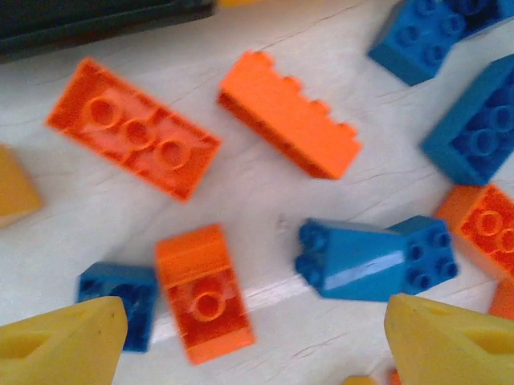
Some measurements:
Question: Suppose the gripper slides to the right. Is it moving toward the yellow brick at pixel <20, 200>?
Answer: no

Question: Right or left — which way should the gripper go to back away from the blue brick at pixel <132, 284>?
Answer: right

Question: For the orange curved brick at pixel <265, 99> to end up at the blue brick at pixel <132, 284>, does it shift right or left?
Answer: left

Question: To be placed on the yellow brick at pixel <20, 200>, does the blue brick at pixel <132, 284> have to go down or up in the frame?
Answer: up

Question: Should the gripper go down or up in the frame to widen its gap from the orange curved brick at pixel <265, 99>?
Answer: down

